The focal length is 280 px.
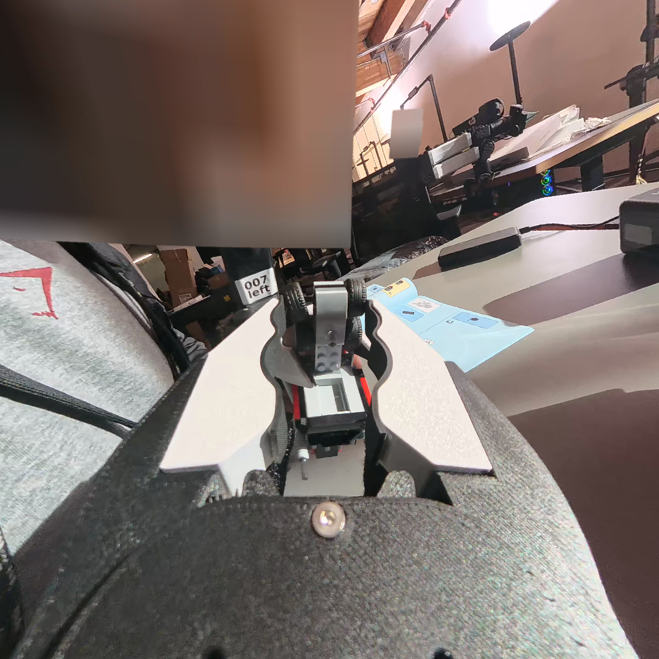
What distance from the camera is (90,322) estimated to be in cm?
15.1

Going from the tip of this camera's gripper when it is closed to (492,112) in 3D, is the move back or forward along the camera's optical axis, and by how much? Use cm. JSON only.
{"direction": "forward", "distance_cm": 94.5}

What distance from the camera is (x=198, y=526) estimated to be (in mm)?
49

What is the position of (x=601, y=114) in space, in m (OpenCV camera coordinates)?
(2.936, -2.325, 2.984)

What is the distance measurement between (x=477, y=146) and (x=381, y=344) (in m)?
1.410

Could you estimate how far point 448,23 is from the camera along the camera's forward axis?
396.7cm

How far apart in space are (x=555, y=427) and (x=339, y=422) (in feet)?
0.483

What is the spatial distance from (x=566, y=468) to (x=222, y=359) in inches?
7.69

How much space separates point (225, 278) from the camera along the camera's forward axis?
2.452 metres

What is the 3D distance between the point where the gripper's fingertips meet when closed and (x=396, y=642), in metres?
0.129

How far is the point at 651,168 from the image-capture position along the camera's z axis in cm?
289.7

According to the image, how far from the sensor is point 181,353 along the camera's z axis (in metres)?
0.233

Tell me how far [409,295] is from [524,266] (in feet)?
0.524

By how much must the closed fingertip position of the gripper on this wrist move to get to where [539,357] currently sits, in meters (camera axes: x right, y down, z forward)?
(0.180, 0.039, 0.082)

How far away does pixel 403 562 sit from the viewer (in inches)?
1.79

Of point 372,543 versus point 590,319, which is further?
point 590,319

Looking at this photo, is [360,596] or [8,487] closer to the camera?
[360,596]

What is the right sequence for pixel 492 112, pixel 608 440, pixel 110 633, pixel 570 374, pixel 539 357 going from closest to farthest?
pixel 110 633 < pixel 608 440 < pixel 570 374 < pixel 539 357 < pixel 492 112

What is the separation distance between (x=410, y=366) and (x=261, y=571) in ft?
0.220

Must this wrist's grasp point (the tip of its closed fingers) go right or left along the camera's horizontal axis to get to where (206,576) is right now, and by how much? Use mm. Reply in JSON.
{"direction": "left", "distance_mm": 18}

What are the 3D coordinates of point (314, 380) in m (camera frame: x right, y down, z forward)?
(-0.008, 0.030, 0.160)

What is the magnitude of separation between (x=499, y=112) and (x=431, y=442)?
4.943 ft

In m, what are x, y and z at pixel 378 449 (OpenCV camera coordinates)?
(0.013, 0.032, 0.074)

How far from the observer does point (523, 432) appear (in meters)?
0.186

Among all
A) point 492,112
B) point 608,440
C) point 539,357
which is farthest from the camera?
point 492,112

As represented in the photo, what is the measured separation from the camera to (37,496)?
9.4 centimetres
